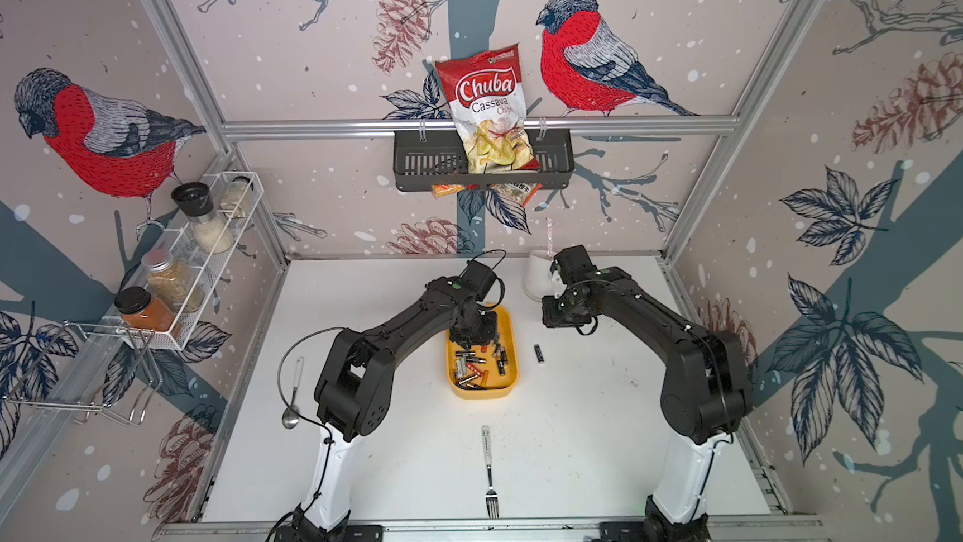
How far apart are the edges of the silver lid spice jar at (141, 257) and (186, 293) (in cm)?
8.3
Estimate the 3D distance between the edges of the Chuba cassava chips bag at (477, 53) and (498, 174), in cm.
24.7
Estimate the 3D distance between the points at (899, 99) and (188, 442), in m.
1.40
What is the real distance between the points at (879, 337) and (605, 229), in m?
0.68
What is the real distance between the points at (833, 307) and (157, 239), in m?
1.25
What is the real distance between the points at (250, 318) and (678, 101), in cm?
123.3
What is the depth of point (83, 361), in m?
0.59
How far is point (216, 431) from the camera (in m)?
0.94
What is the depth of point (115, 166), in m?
0.69
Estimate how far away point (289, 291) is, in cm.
117.3
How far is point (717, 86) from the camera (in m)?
0.91
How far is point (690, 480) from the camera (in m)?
0.59
